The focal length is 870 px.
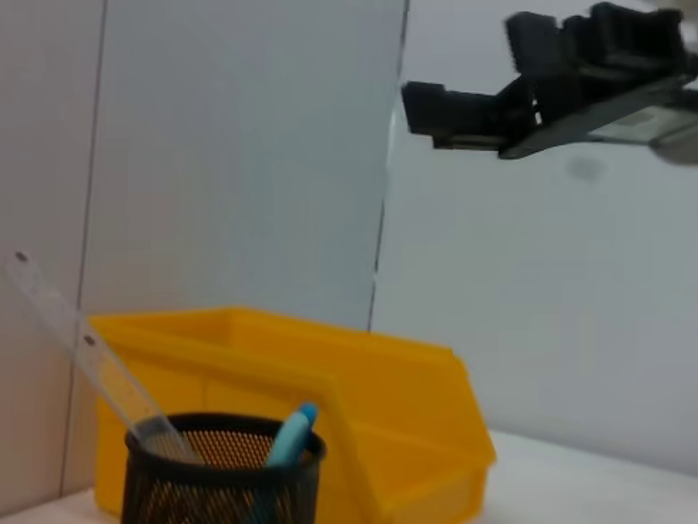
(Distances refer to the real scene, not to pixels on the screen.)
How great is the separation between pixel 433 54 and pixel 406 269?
219mm

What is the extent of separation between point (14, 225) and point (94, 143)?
7.7 centimetres

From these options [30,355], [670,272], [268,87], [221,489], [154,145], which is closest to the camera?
[221,489]

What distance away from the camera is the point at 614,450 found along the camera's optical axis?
0.807 metres

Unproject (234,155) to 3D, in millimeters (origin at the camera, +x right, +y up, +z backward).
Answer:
(-89, 82, -673)

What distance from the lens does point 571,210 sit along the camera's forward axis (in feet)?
2.683

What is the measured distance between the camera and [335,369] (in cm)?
58.4

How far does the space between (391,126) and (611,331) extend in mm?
298

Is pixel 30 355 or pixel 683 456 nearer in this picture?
pixel 30 355

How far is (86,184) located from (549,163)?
45.3 centimetres

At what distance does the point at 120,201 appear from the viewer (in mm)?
574

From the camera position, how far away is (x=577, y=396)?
0.820m

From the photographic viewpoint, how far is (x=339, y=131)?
80.5 centimetres

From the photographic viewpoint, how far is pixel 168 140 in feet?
1.990

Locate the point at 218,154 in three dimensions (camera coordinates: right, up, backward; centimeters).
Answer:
(-9.8, 8.1, -65.6)

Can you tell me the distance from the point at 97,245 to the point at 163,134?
94 millimetres

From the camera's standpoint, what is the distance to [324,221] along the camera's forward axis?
0.803 metres

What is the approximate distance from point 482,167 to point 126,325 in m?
0.445

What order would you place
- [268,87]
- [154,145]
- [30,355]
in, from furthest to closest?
[268,87], [154,145], [30,355]

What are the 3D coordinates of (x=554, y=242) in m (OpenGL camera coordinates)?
(0.196, 0.018, -0.825)

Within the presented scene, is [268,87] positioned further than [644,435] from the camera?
No

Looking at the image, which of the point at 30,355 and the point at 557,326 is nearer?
the point at 30,355

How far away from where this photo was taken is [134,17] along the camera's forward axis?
0.565 meters
